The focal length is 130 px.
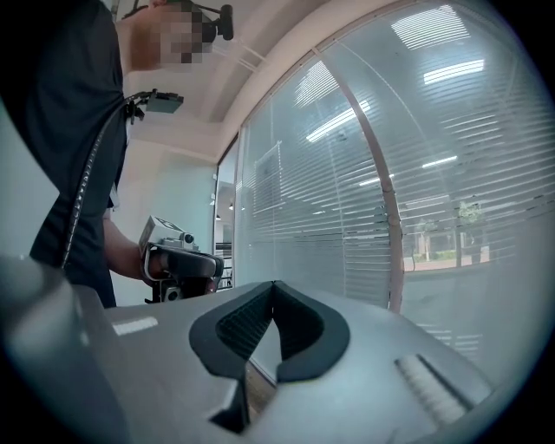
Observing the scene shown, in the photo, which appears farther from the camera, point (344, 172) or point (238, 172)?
point (238, 172)

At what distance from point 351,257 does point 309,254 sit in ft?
0.601

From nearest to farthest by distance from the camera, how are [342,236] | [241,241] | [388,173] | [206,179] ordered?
[388,173], [342,236], [241,241], [206,179]

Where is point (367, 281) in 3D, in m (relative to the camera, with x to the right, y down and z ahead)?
(0.292, 0.199, 0.345)

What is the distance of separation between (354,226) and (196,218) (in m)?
1.948

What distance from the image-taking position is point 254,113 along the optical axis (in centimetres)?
112.4

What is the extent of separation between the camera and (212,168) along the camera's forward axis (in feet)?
6.477

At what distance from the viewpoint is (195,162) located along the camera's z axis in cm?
181.0

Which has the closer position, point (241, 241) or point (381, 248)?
point (381, 248)

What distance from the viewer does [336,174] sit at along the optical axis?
47.2 centimetres

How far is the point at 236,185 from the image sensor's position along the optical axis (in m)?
1.186

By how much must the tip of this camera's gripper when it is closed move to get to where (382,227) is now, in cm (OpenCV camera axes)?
(32.8, -2.7, 22.2)

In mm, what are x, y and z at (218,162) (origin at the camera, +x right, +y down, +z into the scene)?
(-963, -948, 2013)

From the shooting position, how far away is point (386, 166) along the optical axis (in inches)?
12.34

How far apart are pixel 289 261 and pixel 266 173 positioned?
570 millimetres

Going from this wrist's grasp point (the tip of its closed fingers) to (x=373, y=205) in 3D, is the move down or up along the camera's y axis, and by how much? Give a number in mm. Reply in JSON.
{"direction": "up", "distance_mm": 94}

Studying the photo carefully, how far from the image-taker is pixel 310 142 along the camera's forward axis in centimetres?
58.3

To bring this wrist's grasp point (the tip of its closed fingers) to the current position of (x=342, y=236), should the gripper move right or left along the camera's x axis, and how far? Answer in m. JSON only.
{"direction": "right", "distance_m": 0.248}

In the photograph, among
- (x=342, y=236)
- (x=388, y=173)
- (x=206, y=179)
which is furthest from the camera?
(x=206, y=179)

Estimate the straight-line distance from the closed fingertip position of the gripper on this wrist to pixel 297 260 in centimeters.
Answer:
51.6

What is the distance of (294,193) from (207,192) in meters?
1.717

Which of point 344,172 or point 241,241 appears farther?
point 241,241

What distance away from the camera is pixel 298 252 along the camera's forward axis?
0.588m

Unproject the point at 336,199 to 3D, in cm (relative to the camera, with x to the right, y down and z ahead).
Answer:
(23.3, -7.2, 46.9)

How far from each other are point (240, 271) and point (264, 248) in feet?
1.310

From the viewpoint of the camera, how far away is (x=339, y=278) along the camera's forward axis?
42.4 cm

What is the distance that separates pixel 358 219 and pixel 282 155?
0.562 meters
